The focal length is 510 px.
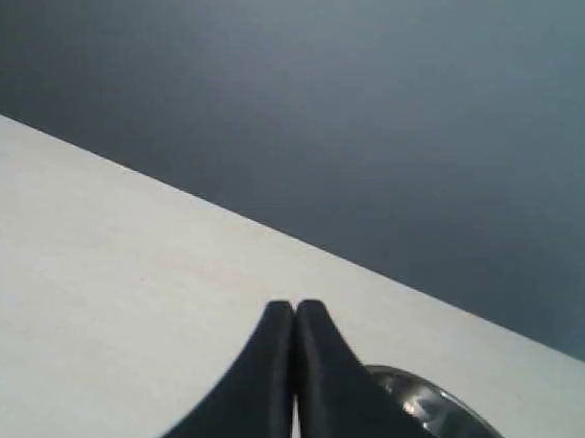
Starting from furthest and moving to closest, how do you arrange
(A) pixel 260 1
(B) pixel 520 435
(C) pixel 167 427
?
1. (A) pixel 260 1
2. (B) pixel 520 435
3. (C) pixel 167 427

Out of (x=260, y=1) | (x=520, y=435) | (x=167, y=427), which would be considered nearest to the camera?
(x=167, y=427)

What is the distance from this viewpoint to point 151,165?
3.365ft

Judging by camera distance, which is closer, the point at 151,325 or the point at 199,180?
the point at 151,325

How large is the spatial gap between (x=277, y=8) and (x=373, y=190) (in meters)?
0.415

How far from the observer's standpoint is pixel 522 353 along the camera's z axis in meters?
0.835

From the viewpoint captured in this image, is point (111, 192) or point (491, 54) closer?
point (111, 192)

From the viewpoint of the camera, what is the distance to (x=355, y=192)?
42.93 inches

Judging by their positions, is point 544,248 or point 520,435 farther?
point 544,248

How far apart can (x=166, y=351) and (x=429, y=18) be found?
78.1cm

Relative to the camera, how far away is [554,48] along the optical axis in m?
0.986

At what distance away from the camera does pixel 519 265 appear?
48.29 inches

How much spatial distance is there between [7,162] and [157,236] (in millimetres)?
177

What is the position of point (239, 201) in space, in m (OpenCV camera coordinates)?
(-0.112, -0.036, 1.078)

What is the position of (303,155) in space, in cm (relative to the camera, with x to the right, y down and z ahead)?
(2.3, -12.9, 104.3)

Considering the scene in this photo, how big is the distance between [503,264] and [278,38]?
73.6 cm

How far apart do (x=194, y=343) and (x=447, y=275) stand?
887 mm

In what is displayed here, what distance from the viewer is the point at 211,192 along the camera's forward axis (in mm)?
1062

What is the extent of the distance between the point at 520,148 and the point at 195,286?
2.710ft

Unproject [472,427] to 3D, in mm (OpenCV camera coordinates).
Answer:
(160, 185, 469)

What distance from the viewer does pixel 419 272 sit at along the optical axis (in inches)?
47.50

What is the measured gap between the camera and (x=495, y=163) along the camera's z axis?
109.0 centimetres

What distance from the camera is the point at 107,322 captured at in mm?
424
